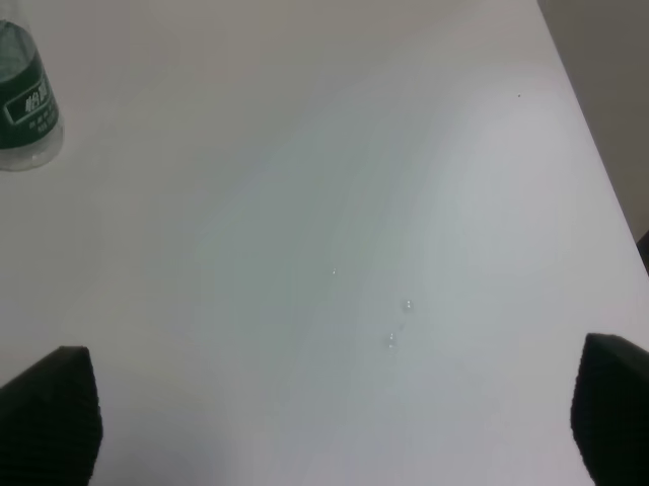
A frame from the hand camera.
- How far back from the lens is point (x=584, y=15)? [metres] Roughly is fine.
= 0.74
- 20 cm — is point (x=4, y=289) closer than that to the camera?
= Nope.
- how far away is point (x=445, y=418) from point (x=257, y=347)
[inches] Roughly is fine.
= 5
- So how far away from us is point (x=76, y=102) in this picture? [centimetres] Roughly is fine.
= 47
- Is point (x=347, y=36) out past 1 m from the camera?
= Nope.
